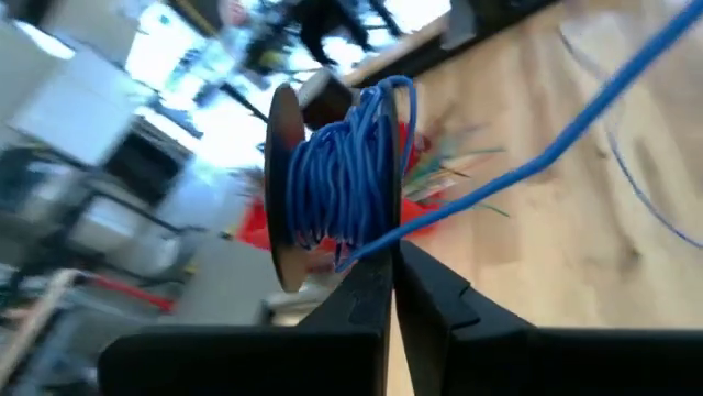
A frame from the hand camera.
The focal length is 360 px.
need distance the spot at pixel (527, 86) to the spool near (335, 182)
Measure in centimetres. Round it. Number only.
43
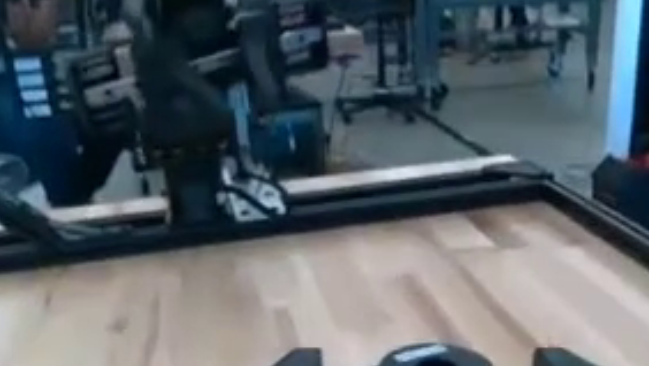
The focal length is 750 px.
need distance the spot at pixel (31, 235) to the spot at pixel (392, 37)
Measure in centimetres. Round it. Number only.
346
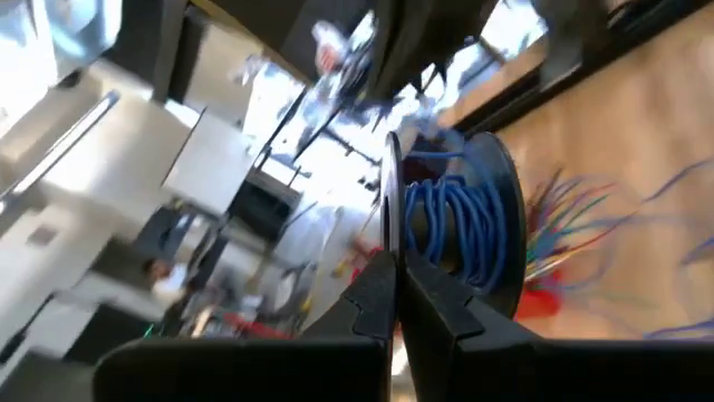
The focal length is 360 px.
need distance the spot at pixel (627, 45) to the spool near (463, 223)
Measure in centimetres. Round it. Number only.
50
